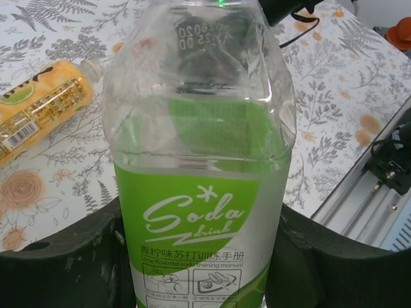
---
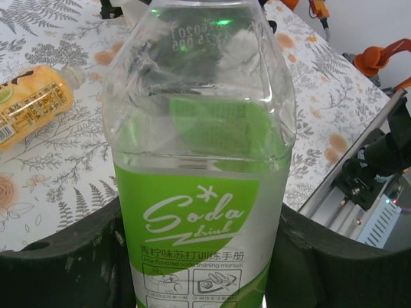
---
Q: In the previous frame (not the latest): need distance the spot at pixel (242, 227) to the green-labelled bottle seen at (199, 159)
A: Close to 2.4 cm.
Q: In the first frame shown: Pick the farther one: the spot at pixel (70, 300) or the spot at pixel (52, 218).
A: the spot at pixel (52, 218)
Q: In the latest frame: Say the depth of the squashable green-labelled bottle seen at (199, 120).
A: About 7.5 cm.
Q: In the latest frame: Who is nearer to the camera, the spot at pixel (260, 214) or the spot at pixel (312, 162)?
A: The spot at pixel (260, 214) is nearer the lens.
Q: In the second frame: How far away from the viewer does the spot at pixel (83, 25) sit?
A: It's 48.4 cm away.
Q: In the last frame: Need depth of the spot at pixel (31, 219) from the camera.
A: Approximately 31.7 cm.
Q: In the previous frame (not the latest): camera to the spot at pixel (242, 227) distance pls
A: Close to 8.6 cm.
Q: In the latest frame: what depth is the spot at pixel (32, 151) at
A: Depth: 35.4 cm.
